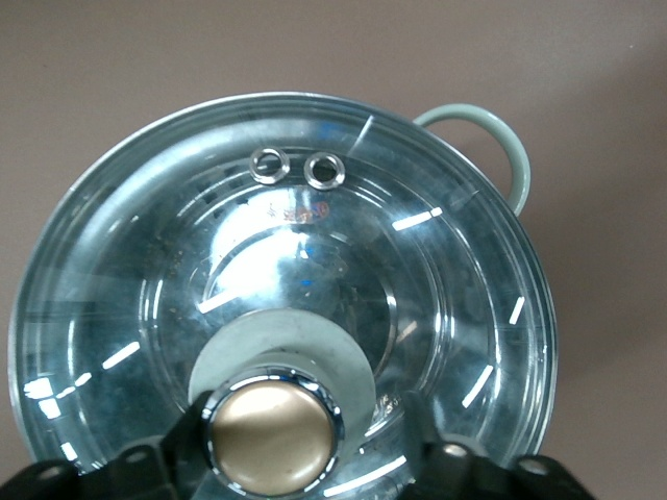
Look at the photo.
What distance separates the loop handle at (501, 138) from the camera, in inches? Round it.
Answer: 9in
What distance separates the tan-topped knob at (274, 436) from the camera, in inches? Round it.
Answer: 5in
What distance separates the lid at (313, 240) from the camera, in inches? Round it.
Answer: 8in
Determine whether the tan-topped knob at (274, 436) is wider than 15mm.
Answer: yes
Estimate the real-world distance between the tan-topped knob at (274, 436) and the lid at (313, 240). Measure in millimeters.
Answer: 96mm
